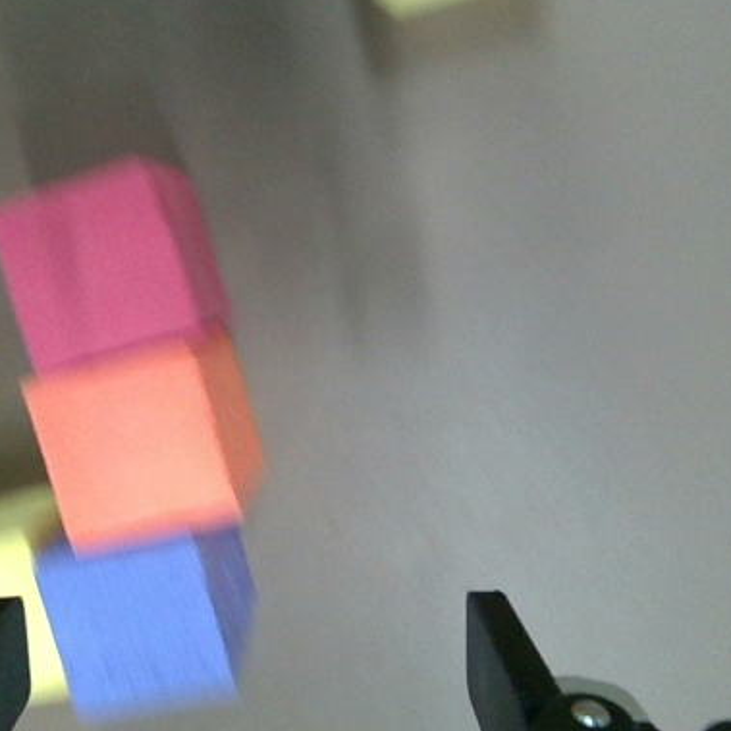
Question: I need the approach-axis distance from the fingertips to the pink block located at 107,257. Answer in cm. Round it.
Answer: 9

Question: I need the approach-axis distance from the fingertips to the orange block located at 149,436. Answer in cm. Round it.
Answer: 9

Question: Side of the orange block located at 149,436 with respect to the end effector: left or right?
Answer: left

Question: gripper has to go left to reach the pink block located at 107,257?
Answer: yes

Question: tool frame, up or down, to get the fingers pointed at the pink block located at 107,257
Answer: up

